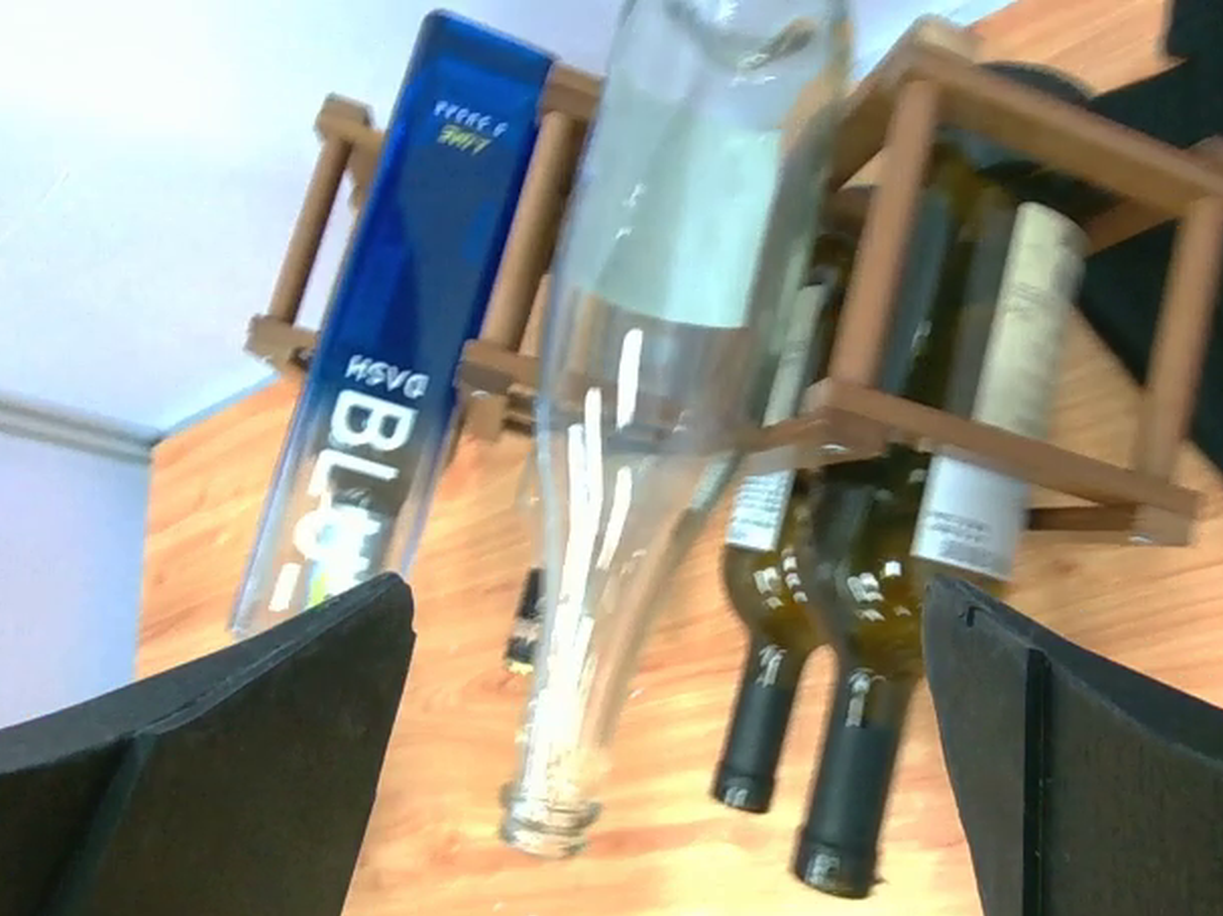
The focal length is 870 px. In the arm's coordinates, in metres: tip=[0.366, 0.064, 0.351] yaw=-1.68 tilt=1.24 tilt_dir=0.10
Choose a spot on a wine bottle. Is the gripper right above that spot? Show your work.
Wine bottle: pixel (759, 559)
Spot straight below the gripper: (1042, 701)
Gap right in the image ≈ -0.095 m
Gap up in the image ≈ 0.059 m
Image right, in the arm's axes = (cos(yaw), sin(yaw)) = (cos(-1.68), sin(-1.68)) = (-0.109, -0.994)
Image up, in the arm's axes = (-sin(yaw), cos(yaw)) = (0.994, -0.109)
Move = gap right · image right + gap up · image up = -0.095 · (-0.109, -0.994) + 0.059 · (0.994, -0.109) = (0.069, 0.088) m
Target = tip + move = (0.366, 0.064) + (0.069, 0.088) = (0.435, 0.152) m
Length of the move = √(0.069² + 0.088²) = 0.112 m
Lined up (within 0.02 m)? 0.112 ≥ 0.02, so no
